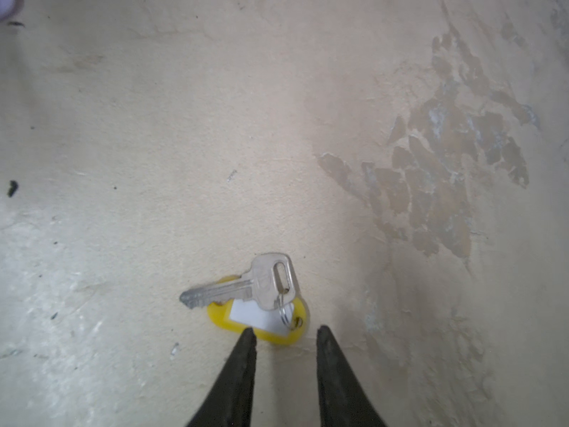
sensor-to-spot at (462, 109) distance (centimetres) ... 17.8
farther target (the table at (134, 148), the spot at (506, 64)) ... spot at (506, 64)
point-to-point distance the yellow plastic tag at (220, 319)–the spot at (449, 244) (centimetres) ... 14.6
